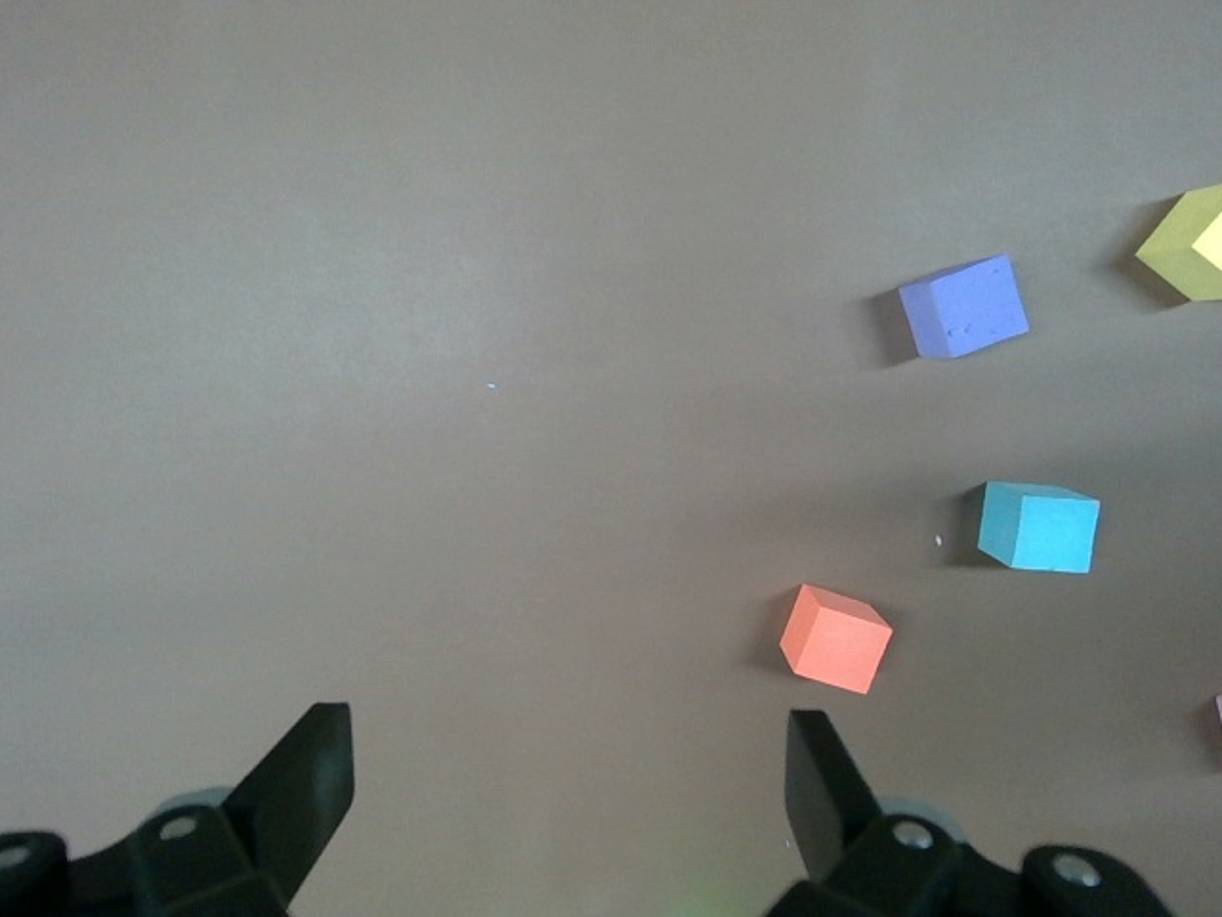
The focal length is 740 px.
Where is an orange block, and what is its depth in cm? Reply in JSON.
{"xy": [833, 640], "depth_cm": 59.4}
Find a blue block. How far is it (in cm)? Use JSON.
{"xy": [965, 310], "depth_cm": 54.4}
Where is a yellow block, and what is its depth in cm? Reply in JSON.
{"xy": [1180, 249], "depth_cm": 55.2}
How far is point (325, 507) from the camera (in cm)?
63.2
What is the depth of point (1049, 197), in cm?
59.2
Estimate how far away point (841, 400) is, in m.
0.617
